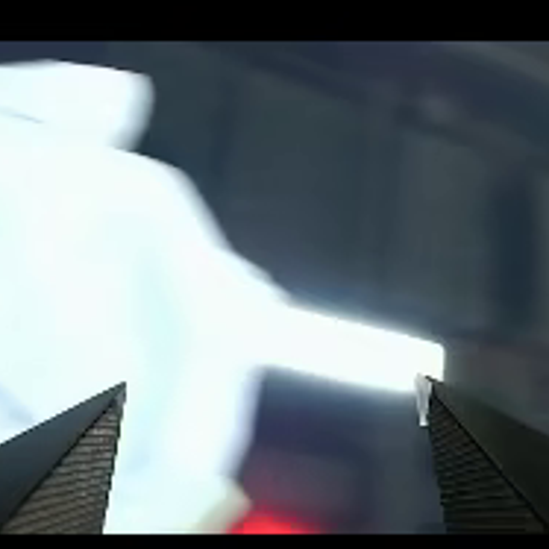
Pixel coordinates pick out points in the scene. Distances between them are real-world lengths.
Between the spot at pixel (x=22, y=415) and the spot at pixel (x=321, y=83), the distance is 28.2 cm.
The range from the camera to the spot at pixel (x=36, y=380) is 35.3 cm.
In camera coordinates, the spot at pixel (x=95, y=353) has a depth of 36.8 cm.
